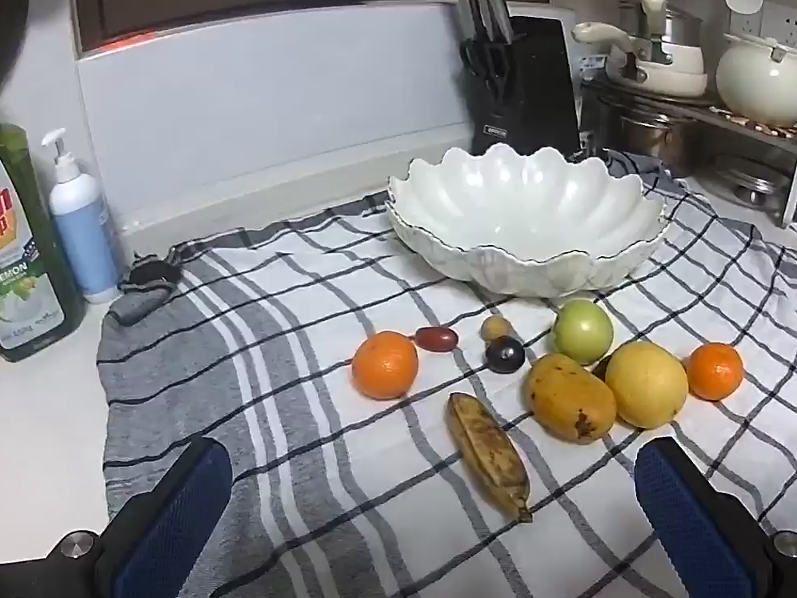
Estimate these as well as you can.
Horizontal centring requires the yellow citrus to move toward the left.
To bring the pump bottle to the horizontal middle of the image, push it to the right.
Measured along the camera's axes, the move that sends the knife block at (531, 86) to where the yellow citrus at (647, 383) is comes to 0.6 centimeters right, 33.8 centimeters down and 31.2 centimeters back.
